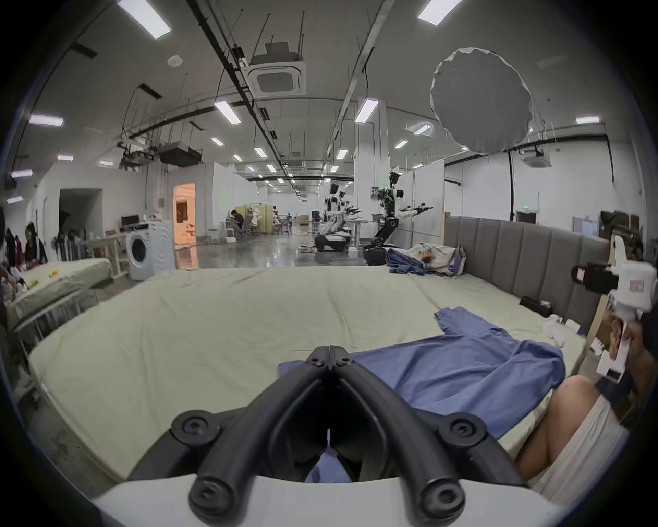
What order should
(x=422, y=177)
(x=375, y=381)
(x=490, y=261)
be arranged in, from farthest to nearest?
(x=422, y=177), (x=490, y=261), (x=375, y=381)

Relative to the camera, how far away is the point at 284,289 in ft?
2.648

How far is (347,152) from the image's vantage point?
6.770m

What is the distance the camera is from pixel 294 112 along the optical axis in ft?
18.424

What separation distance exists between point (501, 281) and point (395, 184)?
2665mm

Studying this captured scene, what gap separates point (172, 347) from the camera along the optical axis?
1.165 ft

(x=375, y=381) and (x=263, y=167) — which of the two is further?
(x=263, y=167)

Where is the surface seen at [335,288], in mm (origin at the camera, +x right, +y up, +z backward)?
(27, -102, -835)

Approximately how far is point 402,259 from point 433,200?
2.276 meters

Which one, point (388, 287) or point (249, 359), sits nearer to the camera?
point (249, 359)

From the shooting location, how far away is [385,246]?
9.838 feet

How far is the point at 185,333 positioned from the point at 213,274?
1.984ft

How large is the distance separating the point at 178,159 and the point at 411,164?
9.381 metres

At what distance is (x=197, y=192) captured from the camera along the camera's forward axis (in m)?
5.805

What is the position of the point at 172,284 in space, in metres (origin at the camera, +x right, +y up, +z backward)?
(-0.807, -0.102, -0.788)

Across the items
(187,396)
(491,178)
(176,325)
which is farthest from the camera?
(491,178)

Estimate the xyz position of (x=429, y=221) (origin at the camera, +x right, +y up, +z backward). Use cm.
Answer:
(170.2, 73.6, -298.5)

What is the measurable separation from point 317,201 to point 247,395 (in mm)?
7863

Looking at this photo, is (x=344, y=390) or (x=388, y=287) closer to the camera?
(x=344, y=390)

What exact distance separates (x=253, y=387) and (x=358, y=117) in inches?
217.30

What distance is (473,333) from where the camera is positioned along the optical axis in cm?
42.3

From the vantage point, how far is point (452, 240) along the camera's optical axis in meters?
1.134

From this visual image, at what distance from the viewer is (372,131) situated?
553.2cm
